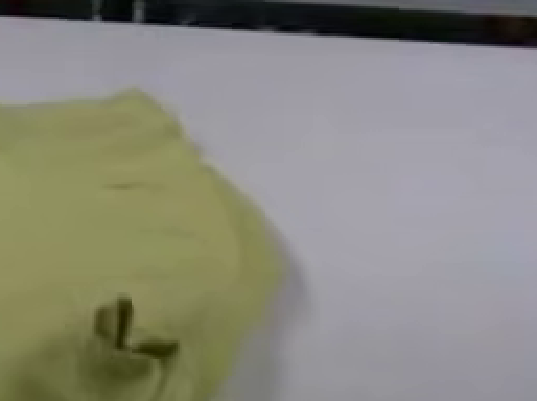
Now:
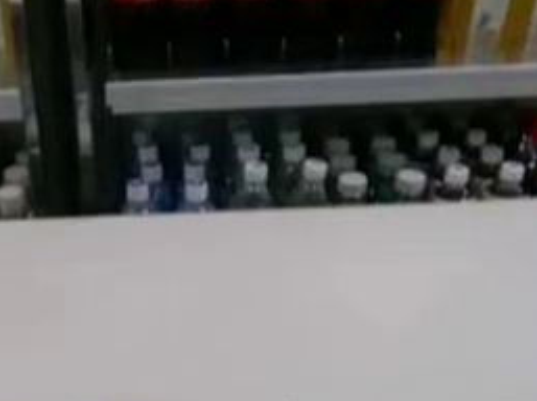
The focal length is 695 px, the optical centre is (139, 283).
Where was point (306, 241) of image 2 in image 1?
[273, 49]
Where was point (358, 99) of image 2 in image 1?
[362, 1]
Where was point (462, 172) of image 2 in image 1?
hidden
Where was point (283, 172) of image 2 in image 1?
hidden
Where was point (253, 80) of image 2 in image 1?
out of view
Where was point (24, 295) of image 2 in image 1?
[93, 55]
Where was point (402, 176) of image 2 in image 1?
hidden
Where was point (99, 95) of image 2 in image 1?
out of view
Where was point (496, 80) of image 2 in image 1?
out of view
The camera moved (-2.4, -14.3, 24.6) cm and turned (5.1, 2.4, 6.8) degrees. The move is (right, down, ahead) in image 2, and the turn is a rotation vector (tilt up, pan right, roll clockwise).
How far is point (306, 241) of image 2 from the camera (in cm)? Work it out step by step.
Match in image 1: (273, 49)
Lens distortion: small
Corrected for the turn = (273, 49) rotated by (-5.1, -2.4, -6.8) degrees = (216, 105)
Parallax in y = 105 - 241 = -136 px
Pixels from centre = 105 - 283 = -178 px
Depth = (focal length * move down - pixels from centre * move ahead) / parallax = (695 * (-14.3) - (-178) * 24.6) / (-136) = (-9938.5 - (-4378.8)) / (-136) = -5559.7 / (-136) = 40.9 cm
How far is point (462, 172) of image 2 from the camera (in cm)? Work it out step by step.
Match in image 1: hidden, so can't triangulate
Estimated depth ~ 94.6 cm
